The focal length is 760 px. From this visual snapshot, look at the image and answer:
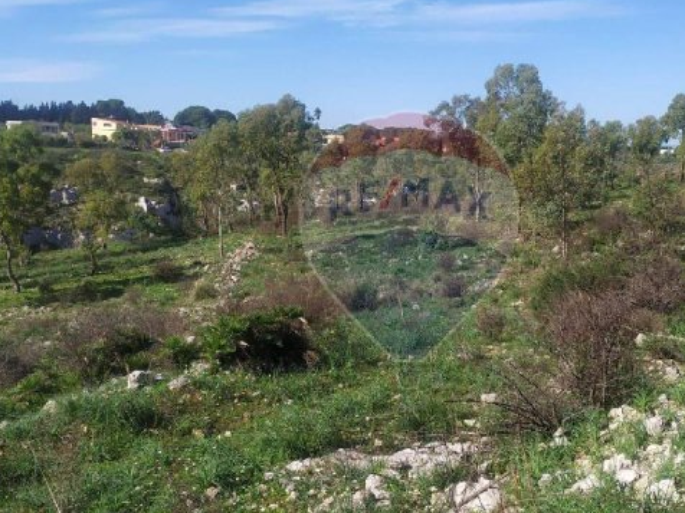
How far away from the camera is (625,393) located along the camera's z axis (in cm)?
751

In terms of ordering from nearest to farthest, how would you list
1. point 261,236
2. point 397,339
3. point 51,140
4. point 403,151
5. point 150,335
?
point 403,151, point 397,339, point 150,335, point 261,236, point 51,140

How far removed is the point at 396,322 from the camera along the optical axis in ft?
31.6

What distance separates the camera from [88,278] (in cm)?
2757

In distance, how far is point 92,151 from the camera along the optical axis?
70.0m

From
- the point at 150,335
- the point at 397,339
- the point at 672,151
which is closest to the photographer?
the point at 397,339

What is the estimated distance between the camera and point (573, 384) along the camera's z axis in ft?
24.9

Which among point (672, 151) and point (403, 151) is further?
point (672, 151)

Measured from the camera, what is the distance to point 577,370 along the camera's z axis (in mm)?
7667

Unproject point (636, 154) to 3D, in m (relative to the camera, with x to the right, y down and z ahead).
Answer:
(15.76, -5.48, 39.99)

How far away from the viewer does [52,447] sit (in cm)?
857

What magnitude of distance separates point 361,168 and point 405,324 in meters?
2.23

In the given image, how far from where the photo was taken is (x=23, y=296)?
2485 cm

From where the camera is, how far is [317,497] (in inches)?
248

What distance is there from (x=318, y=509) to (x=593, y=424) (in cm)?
260

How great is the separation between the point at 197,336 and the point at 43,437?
3.94 m

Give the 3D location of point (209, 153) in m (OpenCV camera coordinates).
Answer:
(-5.49, -4.28, 32.56)

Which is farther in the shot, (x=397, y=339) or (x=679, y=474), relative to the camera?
(x=397, y=339)

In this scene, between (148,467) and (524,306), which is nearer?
(148,467)

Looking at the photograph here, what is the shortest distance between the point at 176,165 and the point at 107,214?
12157 millimetres

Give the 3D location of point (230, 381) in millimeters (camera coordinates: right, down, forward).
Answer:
(-1476, 1675, 10202)

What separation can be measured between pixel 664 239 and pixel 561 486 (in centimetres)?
1463

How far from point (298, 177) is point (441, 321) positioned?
17612 millimetres
